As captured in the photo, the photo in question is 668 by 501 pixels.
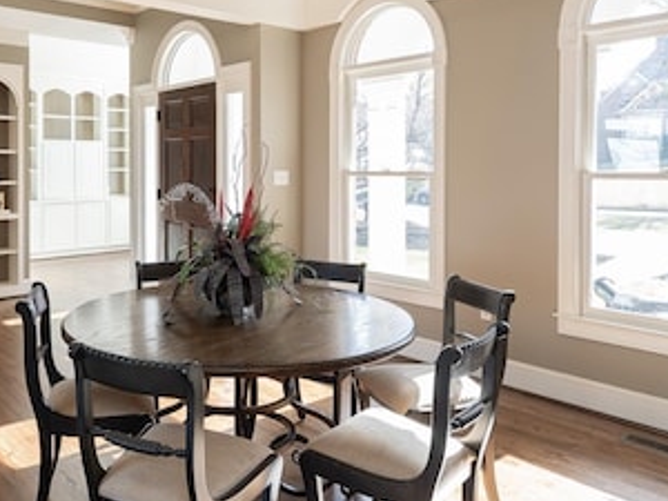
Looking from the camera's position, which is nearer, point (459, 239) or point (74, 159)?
point (459, 239)

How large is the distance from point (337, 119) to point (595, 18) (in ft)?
6.15

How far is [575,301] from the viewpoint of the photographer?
3.84 metres

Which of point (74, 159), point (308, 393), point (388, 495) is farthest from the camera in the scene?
point (74, 159)

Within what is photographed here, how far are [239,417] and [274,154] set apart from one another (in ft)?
9.10

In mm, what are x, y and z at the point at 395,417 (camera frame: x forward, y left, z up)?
(2255, -185, -553)

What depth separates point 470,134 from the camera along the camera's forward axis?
4099 mm

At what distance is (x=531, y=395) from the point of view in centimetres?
405

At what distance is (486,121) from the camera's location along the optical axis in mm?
4020

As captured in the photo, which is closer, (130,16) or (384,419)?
(384,419)

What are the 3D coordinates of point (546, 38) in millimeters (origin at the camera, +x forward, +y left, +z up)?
(3715, -1199, 1244)

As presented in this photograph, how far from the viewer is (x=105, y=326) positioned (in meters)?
2.21

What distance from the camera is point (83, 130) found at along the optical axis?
873 cm

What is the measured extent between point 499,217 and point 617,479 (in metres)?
1.57

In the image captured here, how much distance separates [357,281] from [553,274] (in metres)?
1.32

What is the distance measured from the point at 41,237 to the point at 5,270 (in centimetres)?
242

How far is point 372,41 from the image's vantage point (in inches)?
182

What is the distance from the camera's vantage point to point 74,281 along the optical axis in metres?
6.90

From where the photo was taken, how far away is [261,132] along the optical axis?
4813 mm

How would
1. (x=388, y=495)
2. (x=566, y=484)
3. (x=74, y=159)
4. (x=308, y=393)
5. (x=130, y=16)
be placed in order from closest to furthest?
(x=388, y=495) < (x=566, y=484) < (x=308, y=393) < (x=130, y=16) < (x=74, y=159)

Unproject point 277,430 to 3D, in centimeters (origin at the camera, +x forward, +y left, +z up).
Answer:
(329, 32, -90)

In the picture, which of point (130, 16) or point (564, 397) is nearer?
point (564, 397)

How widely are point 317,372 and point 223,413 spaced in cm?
61
